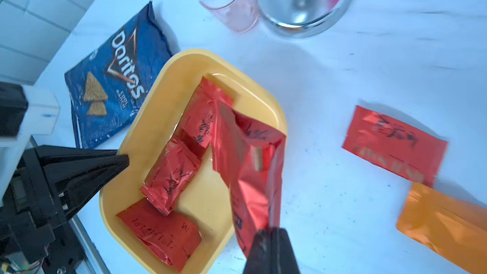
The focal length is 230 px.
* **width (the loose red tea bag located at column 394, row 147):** 5.5 cm.
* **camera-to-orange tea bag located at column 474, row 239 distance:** 22.6 cm.
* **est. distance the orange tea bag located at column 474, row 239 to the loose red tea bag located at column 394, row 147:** 10.5 cm.
